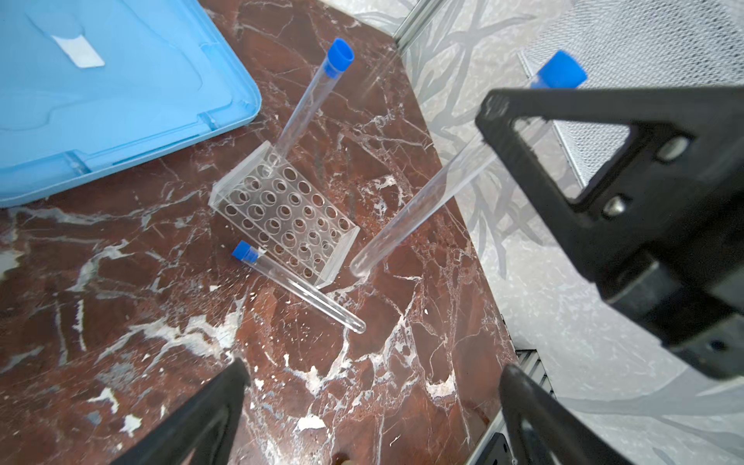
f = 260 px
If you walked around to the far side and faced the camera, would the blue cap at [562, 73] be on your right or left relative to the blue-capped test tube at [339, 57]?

Left

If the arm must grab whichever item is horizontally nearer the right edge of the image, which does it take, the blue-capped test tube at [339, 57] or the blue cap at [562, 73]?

The blue cap

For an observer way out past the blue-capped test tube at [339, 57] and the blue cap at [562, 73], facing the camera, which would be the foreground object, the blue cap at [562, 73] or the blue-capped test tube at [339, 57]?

The blue-capped test tube

